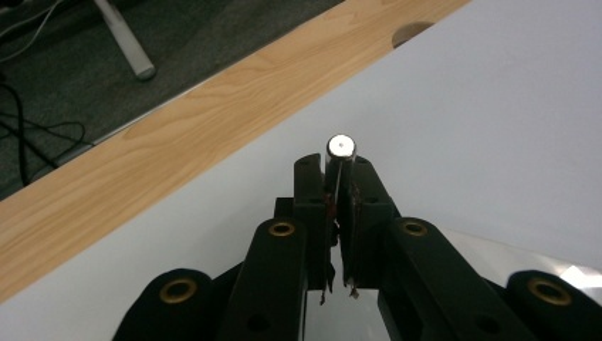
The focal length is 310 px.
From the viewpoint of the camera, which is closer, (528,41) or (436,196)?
(436,196)

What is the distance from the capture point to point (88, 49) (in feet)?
4.197

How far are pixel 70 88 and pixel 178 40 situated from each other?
45.1 centimetres

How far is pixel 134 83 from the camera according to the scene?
1160 millimetres

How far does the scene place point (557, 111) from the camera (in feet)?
0.601

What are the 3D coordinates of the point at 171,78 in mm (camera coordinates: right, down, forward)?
(-488, -345, 1153)

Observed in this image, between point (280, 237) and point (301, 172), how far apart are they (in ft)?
0.098

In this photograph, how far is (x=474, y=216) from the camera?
0.520 ft

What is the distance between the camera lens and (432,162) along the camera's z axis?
175mm

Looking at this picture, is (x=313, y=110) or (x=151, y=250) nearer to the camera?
(x=151, y=250)

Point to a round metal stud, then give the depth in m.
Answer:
(341,145), 0.083 m

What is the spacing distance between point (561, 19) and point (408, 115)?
143 millimetres

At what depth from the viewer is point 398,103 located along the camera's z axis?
19.7 cm

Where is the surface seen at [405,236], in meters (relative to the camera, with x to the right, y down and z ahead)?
(0.024, 0.015, 0.071)

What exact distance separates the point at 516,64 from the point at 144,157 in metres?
0.264

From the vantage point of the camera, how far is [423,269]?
60 millimetres

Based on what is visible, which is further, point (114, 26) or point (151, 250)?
point (114, 26)

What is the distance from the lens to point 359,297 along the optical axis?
0.478ft
